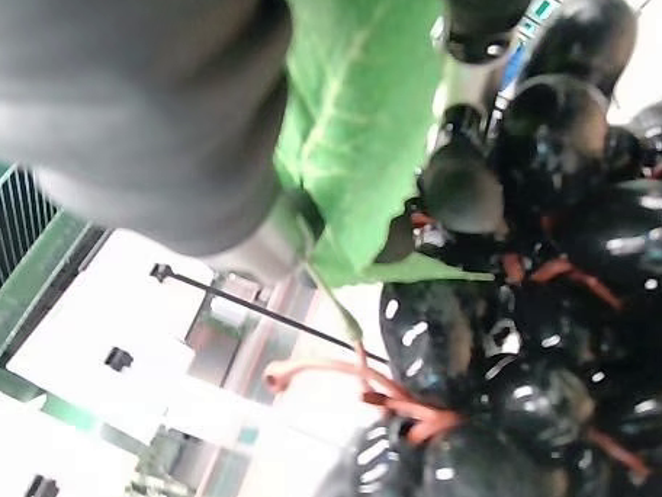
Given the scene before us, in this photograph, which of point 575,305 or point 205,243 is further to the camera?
point 575,305

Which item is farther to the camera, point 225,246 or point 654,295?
point 654,295

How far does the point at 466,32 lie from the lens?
9.3 centimetres

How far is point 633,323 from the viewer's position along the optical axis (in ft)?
0.345

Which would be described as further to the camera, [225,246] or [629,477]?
[629,477]

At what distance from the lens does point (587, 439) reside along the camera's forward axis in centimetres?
10.0

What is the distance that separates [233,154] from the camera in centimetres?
5.7

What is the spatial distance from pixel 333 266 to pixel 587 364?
6.0 centimetres

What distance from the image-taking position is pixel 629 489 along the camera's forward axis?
0.326 feet

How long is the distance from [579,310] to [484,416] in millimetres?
32

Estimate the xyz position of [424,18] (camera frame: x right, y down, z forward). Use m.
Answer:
(0.014, -0.036, 0.073)

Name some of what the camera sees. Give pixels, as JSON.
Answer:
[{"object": "leaf", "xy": [360, 109]}]

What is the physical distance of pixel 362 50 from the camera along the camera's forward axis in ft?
0.252

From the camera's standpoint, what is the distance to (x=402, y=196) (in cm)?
9.2

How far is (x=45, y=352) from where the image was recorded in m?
1.059

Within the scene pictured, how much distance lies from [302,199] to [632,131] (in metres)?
0.086

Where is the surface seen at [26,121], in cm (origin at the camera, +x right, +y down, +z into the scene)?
(-3.1, -1.3, 4.5)
